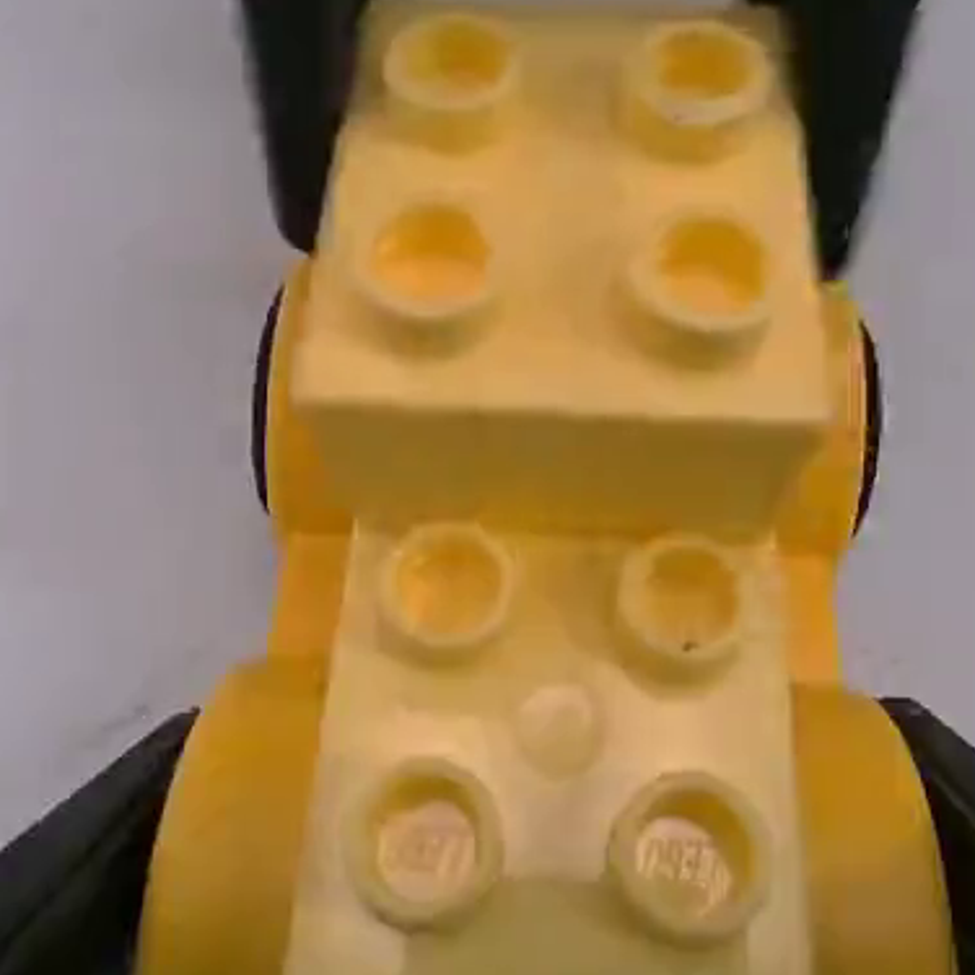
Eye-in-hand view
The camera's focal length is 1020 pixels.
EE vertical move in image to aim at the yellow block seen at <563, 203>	Up.
